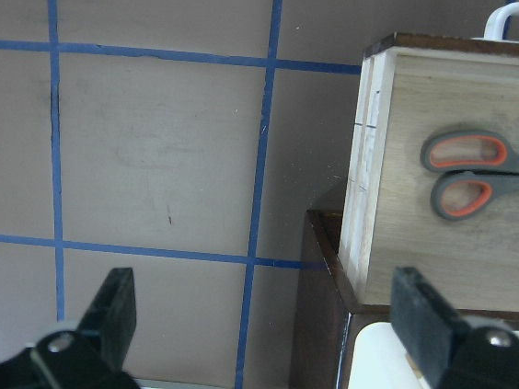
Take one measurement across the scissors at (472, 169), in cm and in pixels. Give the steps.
Real span ≈ 6.8 cm
Edges: (463, 131), (482, 208)
Span in the image = √((482 - 463)² + (208 - 131)²) = 79 px
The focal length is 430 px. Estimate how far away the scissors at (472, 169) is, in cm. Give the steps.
Depth = focal length · real span / span in the image = 430 · 6.8 / 79 = 37.0 cm
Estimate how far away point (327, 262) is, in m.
0.38
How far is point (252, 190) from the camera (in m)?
0.50
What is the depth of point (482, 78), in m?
0.34
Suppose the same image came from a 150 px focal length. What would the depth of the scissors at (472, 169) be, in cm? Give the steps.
Depth = focal length · real span / span in the image = 150 · 6.8 / 79 = 12.9 cm
